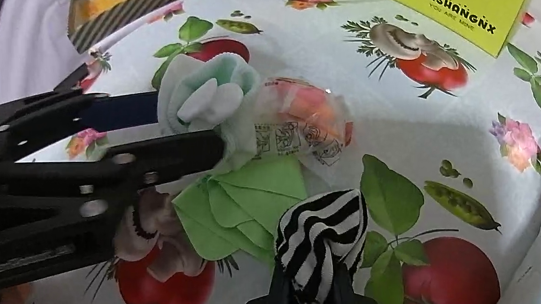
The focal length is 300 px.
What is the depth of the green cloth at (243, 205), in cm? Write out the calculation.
Actual size: about 5.2 cm
Edge pixels: (232, 172), (263, 260)
Size in the image = sqrt((263 - 232)^2 + (260 - 172)^2) = 93 px
Depth = focal length * actual size / size in the image = 300 * 5.2 / 93 = 16.8 cm
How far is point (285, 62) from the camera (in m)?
0.22
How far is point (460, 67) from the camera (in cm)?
21.9
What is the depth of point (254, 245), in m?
0.16
